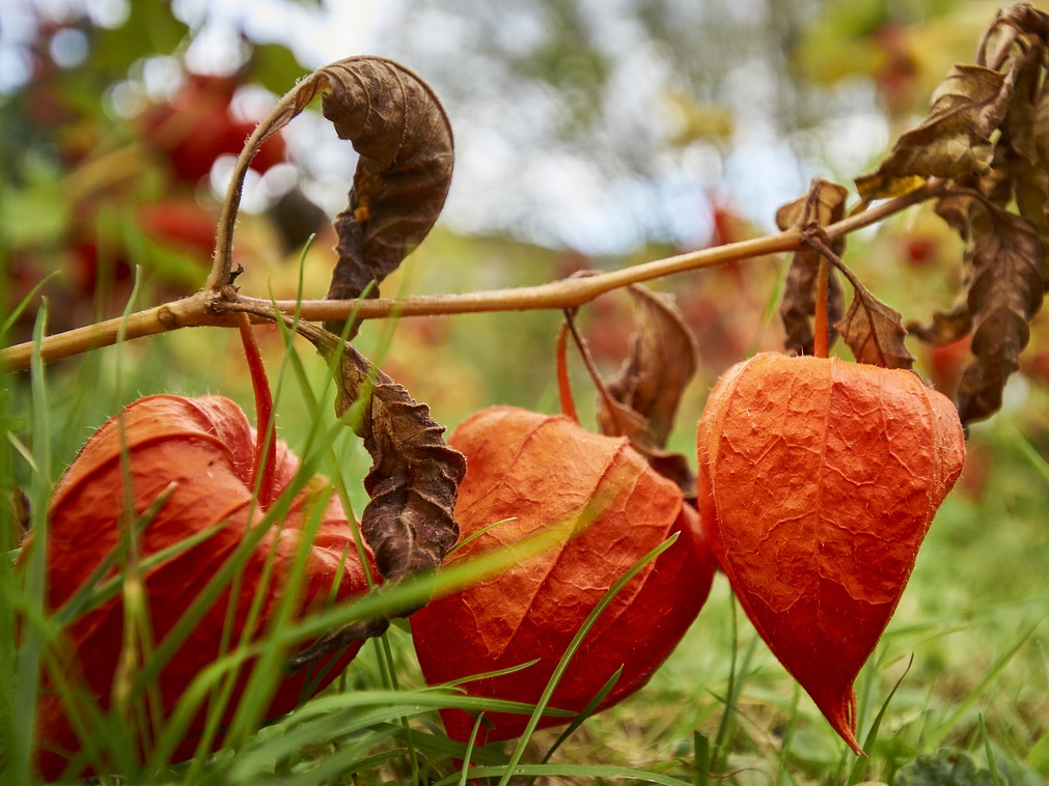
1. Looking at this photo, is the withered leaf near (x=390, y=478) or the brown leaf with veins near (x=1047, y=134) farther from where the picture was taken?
brown leaf with veins
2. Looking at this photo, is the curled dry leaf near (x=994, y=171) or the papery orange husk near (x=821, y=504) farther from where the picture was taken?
curled dry leaf
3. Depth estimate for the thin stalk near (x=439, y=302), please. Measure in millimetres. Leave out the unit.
185
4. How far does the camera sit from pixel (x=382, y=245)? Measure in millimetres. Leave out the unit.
188
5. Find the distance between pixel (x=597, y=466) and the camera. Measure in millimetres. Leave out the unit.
184
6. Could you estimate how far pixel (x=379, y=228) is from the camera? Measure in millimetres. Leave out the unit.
188
